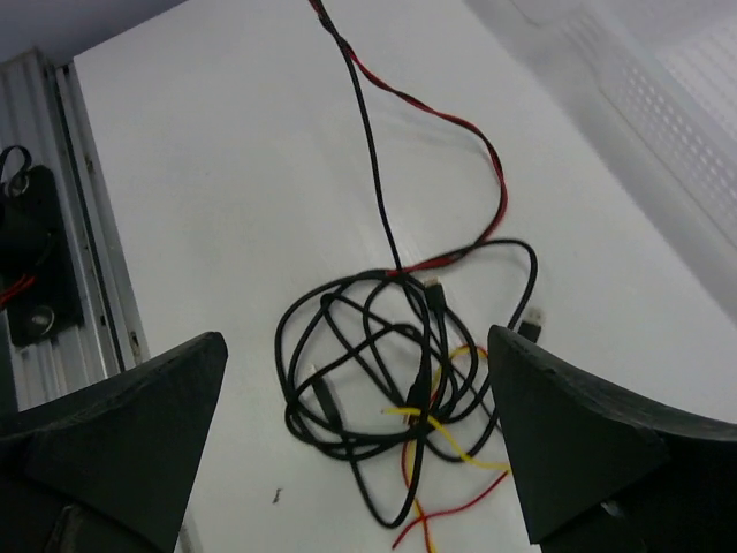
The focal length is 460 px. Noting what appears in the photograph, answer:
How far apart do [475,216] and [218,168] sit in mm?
262

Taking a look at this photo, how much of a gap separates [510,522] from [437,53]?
435mm

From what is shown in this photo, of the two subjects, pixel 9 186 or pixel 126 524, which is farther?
pixel 9 186

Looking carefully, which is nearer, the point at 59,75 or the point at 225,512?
the point at 225,512

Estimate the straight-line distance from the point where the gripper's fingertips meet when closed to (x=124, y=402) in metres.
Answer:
0.075

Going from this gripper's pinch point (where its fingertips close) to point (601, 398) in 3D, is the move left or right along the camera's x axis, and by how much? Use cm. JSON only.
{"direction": "right", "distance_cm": 4.9}

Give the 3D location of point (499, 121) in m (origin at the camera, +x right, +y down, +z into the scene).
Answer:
(0.122, -0.151, 0.432)

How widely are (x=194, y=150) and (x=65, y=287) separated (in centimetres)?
18.6

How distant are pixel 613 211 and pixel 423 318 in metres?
0.189

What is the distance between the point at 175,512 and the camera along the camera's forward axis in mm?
110

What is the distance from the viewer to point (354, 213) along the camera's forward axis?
1.393 feet

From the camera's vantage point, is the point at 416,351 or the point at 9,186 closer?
the point at 416,351

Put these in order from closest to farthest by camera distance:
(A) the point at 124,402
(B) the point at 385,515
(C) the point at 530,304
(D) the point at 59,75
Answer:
(A) the point at 124,402
(B) the point at 385,515
(C) the point at 530,304
(D) the point at 59,75

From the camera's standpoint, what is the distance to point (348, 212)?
426 mm

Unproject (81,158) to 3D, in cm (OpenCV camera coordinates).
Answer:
(-32.0, -13.4, 49.8)

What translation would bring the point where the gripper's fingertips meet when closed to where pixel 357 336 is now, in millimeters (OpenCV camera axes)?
(-6, 29, 238)

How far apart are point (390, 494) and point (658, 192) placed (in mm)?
334

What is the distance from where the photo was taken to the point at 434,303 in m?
0.380

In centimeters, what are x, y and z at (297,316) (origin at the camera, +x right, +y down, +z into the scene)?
(-6.4, 3.2, 40.1)

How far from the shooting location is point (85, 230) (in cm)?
46.4

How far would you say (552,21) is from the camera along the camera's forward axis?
0.456 m

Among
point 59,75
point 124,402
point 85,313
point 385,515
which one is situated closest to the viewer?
point 124,402

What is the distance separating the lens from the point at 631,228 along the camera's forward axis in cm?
38.1

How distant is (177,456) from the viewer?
111mm

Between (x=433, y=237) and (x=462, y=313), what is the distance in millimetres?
73

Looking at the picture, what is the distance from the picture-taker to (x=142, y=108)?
506mm

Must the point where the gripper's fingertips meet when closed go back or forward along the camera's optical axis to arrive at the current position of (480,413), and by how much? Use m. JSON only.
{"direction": "forward", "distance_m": 0.204}
